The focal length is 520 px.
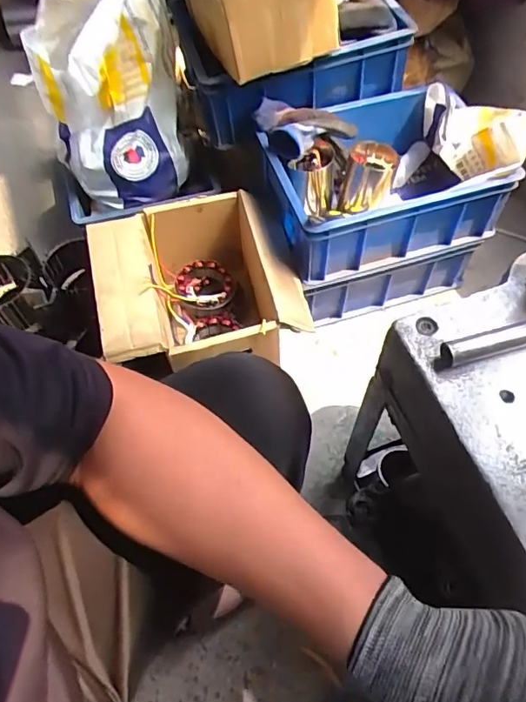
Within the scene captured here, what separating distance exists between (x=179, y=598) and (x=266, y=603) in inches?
5.51

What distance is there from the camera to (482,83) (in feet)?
3.895

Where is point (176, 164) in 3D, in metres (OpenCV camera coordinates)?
(-0.164, -0.357, 1.012)

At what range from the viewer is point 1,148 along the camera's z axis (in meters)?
1.345

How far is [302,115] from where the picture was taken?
0.914 m

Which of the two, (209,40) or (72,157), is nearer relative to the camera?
(209,40)

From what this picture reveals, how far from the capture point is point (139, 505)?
13.75 inches

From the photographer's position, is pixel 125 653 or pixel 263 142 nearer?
pixel 125 653

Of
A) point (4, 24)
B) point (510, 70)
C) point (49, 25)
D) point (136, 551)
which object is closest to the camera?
point (136, 551)

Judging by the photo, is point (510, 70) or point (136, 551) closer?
point (136, 551)

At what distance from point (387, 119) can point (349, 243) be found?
1.047 ft

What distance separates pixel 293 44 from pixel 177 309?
0.482 m

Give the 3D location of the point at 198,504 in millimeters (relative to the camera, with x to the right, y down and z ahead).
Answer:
(-41, 98, 338)

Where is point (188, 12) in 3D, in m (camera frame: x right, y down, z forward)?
(-0.131, -0.595, 0.926)

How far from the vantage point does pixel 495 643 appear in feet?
0.915

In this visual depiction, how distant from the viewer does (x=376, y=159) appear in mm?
940

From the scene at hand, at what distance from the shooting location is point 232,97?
2.951 ft

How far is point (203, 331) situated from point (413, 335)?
51.2 cm

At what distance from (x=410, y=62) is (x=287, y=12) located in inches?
18.88

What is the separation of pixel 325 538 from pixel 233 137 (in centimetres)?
82.0

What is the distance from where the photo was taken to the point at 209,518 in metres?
0.337

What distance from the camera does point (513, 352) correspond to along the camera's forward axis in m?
0.501

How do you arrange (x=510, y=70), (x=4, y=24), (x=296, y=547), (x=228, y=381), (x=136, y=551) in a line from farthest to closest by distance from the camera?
(x=4, y=24) → (x=510, y=70) → (x=228, y=381) → (x=136, y=551) → (x=296, y=547)
